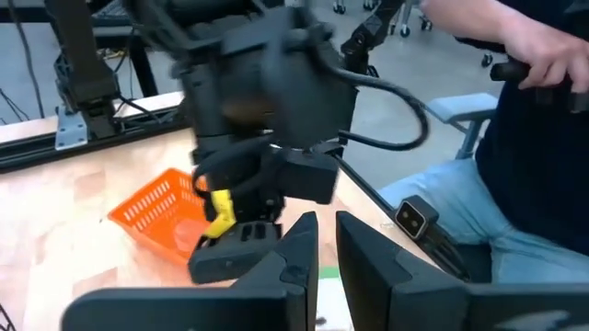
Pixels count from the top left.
Operator: How far is the red basket at (160, 217) beyond where the jaws currently end, along the gripper axis, in cm? No need to be exact.
Robot: 28
Operator: Is the red basket at (160, 217) positioned to the left or right of the gripper in this frame?
Robot: left
